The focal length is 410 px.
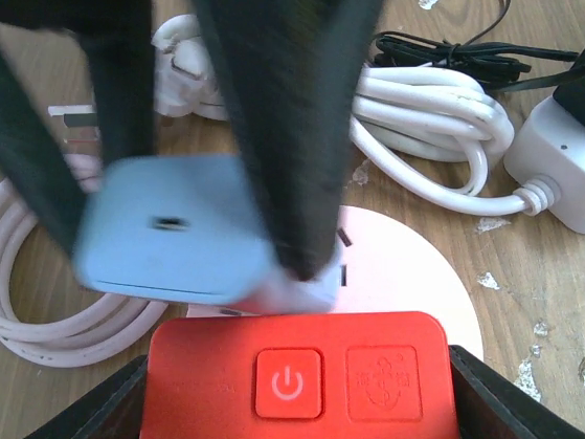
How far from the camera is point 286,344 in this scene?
7.8cm

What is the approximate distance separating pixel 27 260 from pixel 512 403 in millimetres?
215

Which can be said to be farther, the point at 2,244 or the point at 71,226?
the point at 2,244

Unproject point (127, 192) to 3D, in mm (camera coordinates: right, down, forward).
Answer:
(-33, -5, 82)

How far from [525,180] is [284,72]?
0.154m

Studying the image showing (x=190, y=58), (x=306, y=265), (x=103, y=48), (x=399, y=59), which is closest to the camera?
(x=306, y=265)

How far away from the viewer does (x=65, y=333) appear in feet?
0.549

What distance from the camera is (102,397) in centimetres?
7.4

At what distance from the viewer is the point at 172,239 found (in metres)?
0.075

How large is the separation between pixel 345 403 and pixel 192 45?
16.3 cm

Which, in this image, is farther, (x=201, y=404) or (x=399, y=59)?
(x=399, y=59)

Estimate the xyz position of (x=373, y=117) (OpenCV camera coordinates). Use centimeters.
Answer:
(3.4, -4.2, 17.2)

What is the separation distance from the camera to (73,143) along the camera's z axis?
22.3 centimetres

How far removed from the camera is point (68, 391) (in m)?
0.172

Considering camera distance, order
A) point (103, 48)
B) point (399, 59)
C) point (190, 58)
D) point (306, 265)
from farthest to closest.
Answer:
point (399, 59)
point (190, 58)
point (103, 48)
point (306, 265)

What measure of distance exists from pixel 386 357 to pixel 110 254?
56 mm

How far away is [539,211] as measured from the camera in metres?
0.158

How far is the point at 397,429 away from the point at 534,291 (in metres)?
0.116

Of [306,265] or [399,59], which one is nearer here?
[306,265]

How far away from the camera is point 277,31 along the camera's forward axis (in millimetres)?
48

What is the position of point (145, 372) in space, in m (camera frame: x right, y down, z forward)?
(-0.030, 0.032, 0.084)

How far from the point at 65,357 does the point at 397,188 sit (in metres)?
0.158

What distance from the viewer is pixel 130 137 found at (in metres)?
0.099
